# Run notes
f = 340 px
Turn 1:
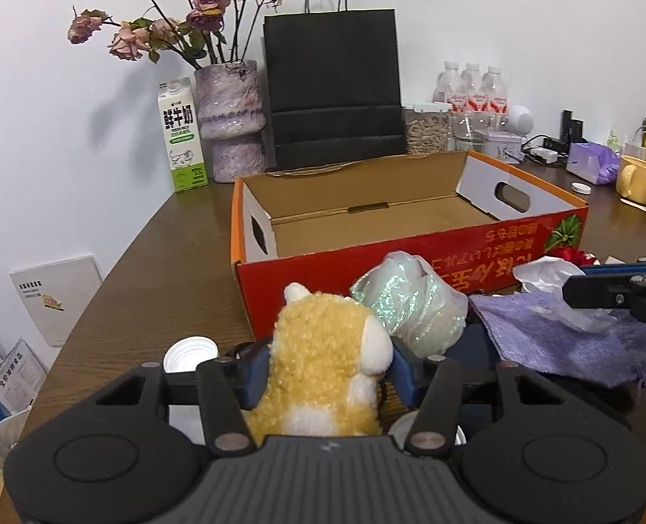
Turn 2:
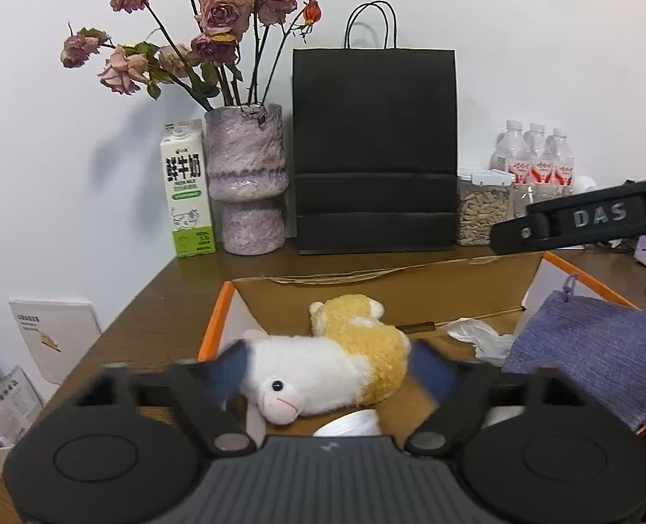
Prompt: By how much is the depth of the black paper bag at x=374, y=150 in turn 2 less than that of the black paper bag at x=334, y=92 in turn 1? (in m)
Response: 0.098m

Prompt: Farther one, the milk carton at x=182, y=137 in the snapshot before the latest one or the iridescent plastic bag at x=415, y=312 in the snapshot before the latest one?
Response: The milk carton

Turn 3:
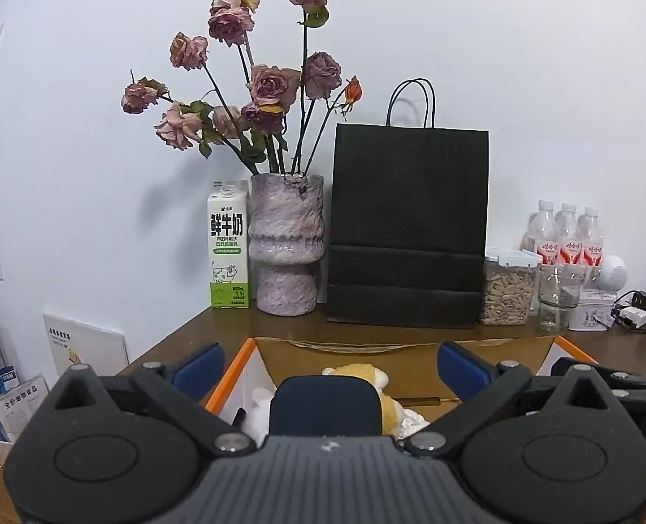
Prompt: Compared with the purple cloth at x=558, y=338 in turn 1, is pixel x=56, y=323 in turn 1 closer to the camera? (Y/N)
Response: N

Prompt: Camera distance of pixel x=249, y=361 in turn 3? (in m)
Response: 0.282m

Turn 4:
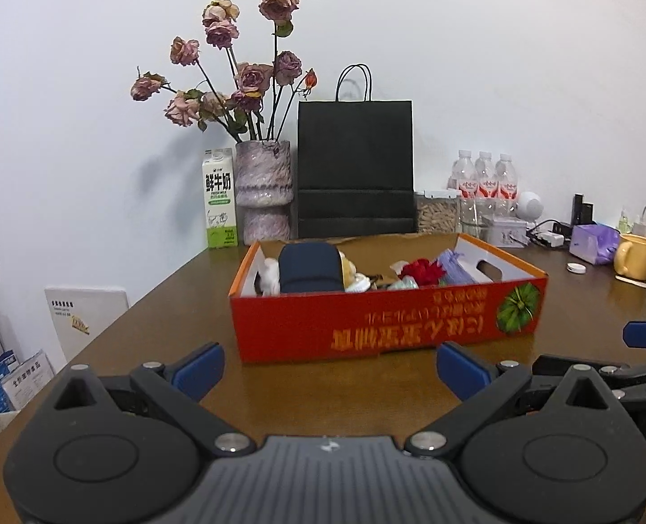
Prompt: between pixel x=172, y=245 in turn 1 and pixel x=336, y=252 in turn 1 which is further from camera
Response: Pixel x=172, y=245 in turn 1

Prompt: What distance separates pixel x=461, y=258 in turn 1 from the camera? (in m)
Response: 0.237m

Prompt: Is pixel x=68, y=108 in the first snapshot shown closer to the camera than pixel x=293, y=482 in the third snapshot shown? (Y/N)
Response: N

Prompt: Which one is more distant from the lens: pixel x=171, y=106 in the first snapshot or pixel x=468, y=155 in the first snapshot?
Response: Pixel x=171, y=106 in the first snapshot

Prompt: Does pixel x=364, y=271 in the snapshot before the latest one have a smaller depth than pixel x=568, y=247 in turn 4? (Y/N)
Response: Y

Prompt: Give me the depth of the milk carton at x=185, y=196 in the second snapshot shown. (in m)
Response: 0.521m

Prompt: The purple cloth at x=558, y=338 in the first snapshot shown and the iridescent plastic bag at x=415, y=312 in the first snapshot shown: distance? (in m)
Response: 0.106m

